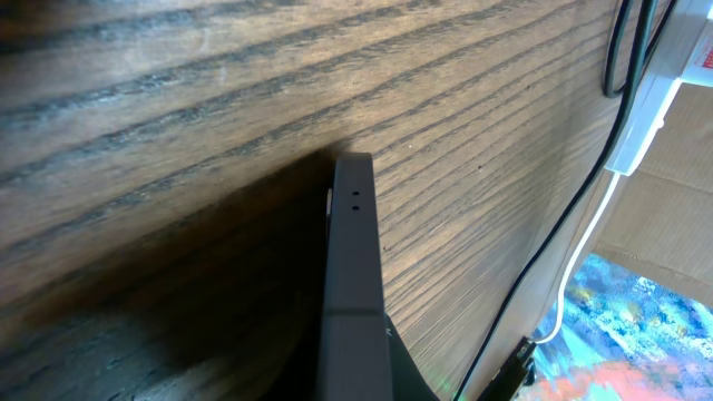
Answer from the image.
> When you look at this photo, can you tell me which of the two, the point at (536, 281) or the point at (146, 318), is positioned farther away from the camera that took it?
The point at (536, 281)
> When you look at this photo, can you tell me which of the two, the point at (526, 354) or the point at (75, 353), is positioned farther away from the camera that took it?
The point at (526, 354)
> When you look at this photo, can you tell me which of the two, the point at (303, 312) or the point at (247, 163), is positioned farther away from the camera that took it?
The point at (303, 312)
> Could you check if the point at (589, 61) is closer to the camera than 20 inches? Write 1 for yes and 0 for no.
1
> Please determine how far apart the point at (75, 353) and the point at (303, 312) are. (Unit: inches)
Around 2.0 inches
